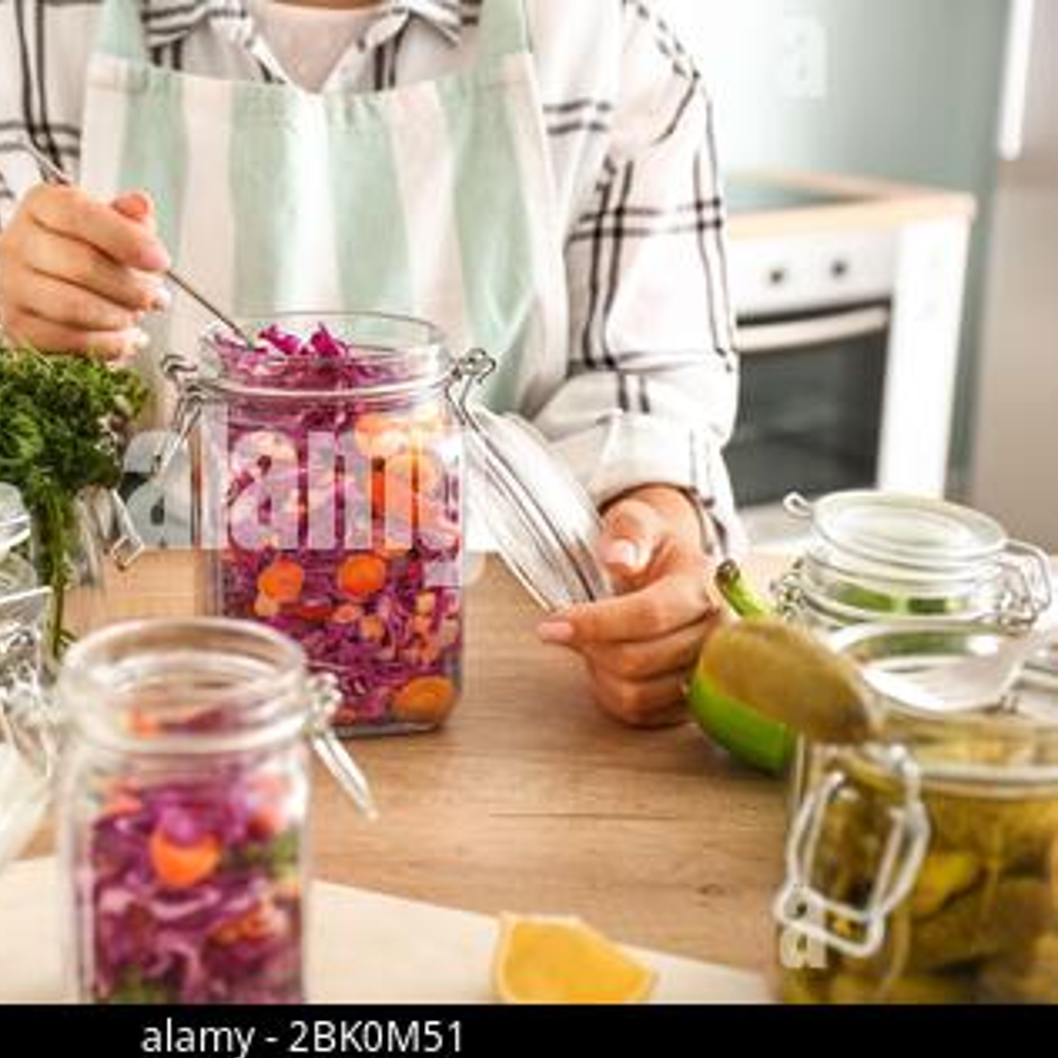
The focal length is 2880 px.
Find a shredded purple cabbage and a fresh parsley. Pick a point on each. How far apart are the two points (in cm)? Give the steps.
Shredded purple cabbage: at (413, 550), depth ≈ 121.4 cm
Fresh parsley: at (38, 436), depth ≈ 121.0 cm
Offset across the image ≈ 16.5 cm
Depth offset = 121.4 - 121.0 = 0.4 cm
Total distance = √(offset across the image² + depth offset²) = √(16.5² + 0.4²) = 16.5 cm
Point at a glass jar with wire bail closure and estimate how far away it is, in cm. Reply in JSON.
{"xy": [145, 815], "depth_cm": 95.8}
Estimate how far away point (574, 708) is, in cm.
127.2
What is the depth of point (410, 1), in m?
1.581
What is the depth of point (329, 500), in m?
1.196
